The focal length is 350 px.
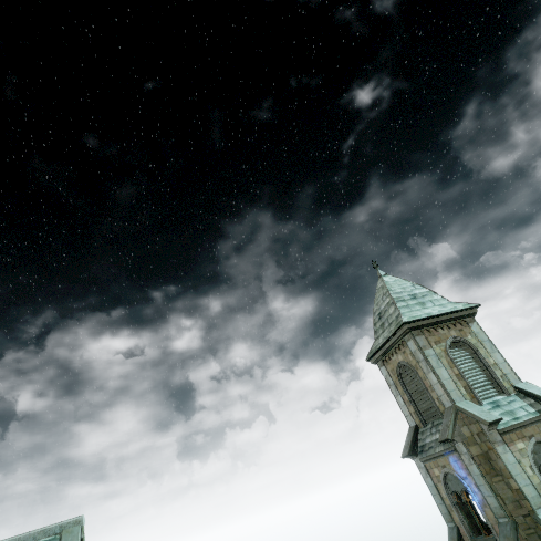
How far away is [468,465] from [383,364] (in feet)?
24.9

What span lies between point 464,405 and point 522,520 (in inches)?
196

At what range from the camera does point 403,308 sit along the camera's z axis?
23981 mm

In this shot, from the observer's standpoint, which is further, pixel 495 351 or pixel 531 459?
pixel 495 351

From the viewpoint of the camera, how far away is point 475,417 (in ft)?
61.7

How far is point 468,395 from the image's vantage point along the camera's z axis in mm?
20467

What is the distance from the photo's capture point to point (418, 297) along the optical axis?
25049mm

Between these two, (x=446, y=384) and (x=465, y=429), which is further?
(x=446, y=384)

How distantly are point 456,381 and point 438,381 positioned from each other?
0.99 m

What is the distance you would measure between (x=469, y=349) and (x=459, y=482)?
7263 millimetres

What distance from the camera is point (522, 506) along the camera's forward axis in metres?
17.2

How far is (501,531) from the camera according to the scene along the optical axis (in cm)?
1735

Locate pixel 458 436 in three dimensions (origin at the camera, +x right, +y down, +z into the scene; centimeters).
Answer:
(941, 852, 1902)

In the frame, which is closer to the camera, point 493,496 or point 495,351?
point 493,496

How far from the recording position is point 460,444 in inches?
750

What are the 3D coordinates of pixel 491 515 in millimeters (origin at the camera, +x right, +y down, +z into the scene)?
(10401, 11729, 18051)

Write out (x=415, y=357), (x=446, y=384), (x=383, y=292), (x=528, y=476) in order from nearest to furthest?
(x=528, y=476) → (x=446, y=384) → (x=415, y=357) → (x=383, y=292)

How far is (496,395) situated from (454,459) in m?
4.29

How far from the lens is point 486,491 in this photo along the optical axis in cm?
1807

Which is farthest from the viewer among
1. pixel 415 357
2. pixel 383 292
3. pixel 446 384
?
pixel 383 292

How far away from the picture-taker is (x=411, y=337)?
73.3 feet

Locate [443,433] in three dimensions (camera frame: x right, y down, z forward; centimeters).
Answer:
(884, 855, 1941)

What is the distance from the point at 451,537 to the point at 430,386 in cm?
777
